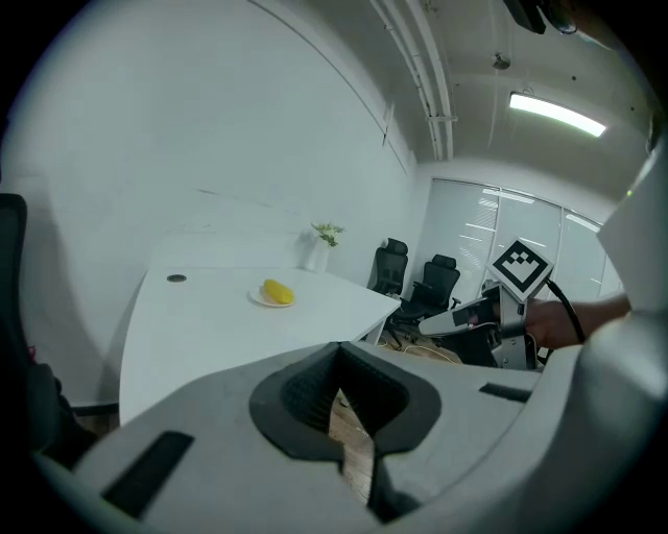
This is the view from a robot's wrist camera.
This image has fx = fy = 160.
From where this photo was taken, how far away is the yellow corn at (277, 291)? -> 46.9 centimeters
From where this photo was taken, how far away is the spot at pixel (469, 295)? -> 208.4 centimeters
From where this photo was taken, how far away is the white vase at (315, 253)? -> 102.5 centimeters
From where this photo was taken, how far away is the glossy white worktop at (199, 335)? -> 24.2 centimeters
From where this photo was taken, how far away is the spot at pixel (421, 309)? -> 181.8 centimeters
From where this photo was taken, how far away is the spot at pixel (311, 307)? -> 50.8 centimeters
